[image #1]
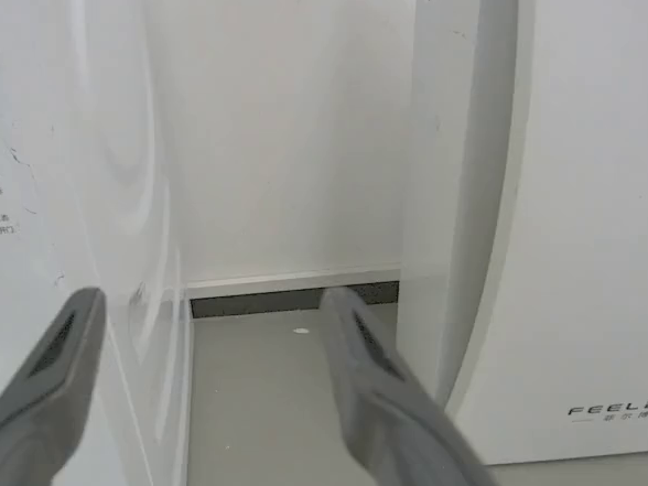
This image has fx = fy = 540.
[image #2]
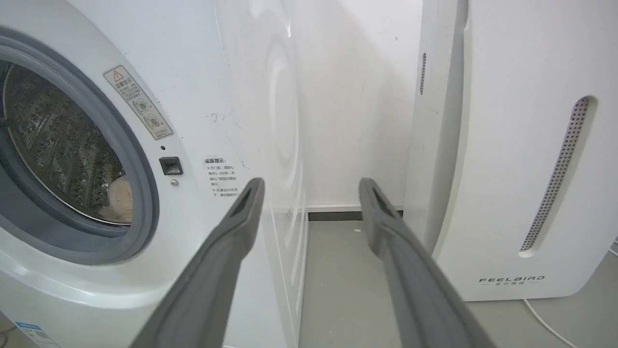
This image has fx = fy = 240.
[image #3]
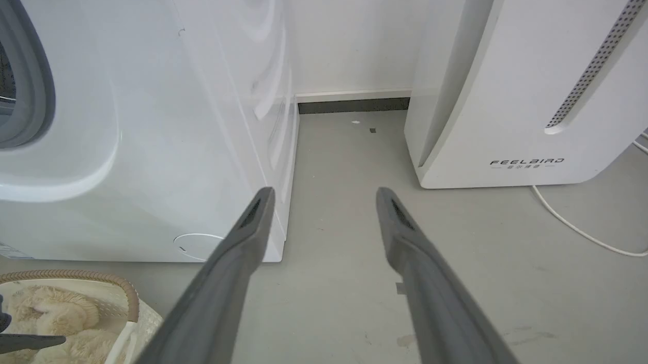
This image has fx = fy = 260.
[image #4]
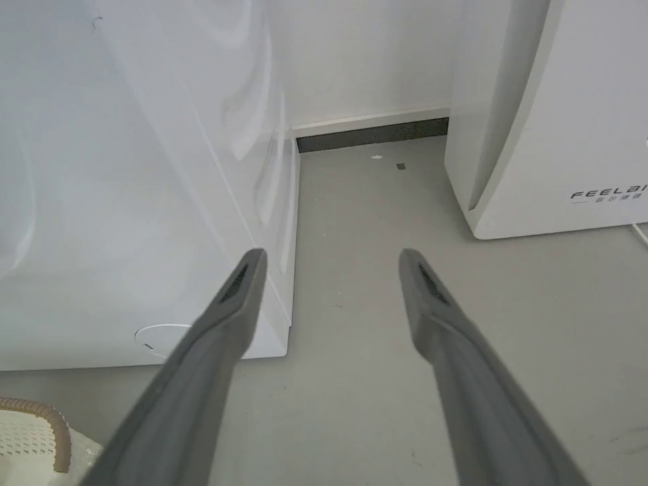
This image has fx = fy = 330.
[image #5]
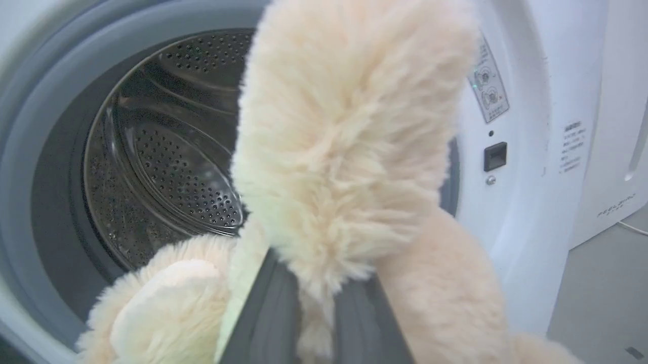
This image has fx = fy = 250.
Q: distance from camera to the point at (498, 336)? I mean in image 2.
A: Approx. 499 mm
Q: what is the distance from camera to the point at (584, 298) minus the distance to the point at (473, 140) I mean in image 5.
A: Approx. 312 mm
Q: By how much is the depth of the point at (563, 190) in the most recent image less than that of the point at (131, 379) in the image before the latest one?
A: 253 mm
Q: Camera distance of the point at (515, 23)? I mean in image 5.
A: Approx. 163 mm
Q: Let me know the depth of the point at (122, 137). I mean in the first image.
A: Approx. 453 mm
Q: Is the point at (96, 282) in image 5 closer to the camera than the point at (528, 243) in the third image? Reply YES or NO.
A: YES
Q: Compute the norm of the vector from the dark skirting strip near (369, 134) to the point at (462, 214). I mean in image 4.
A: Approx. 310 mm
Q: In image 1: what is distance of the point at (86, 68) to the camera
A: Approx. 353 mm
